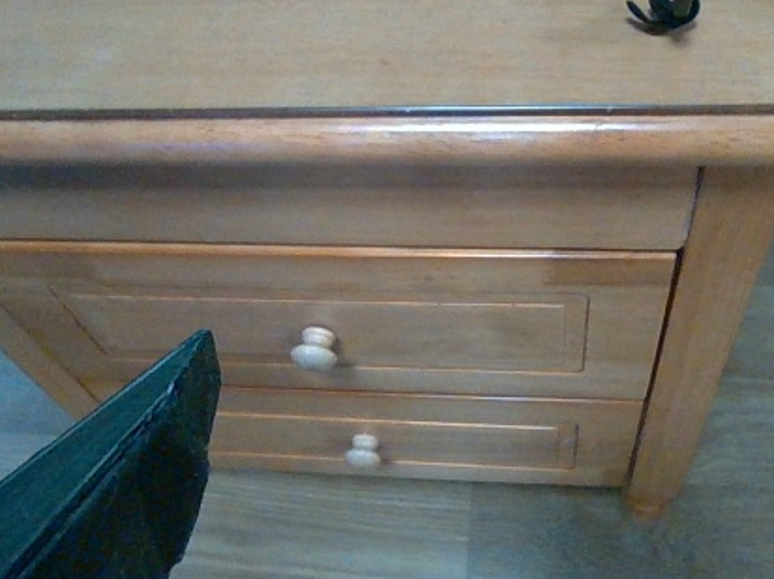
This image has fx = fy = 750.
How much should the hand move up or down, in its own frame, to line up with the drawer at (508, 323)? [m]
Down by 0.189 m.
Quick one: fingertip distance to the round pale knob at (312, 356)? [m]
0.316 m.
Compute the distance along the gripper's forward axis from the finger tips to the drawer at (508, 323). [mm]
226 mm.
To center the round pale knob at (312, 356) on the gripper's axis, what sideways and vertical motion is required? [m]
Left by 0.082 m and down by 0.210 m.
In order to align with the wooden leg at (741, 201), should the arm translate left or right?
Right.
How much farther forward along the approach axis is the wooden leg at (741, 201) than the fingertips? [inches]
7.4 in.
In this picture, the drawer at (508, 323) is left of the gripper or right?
Right.
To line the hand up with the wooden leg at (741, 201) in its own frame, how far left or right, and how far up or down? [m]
Right by 0.113 m and down by 0.091 m.
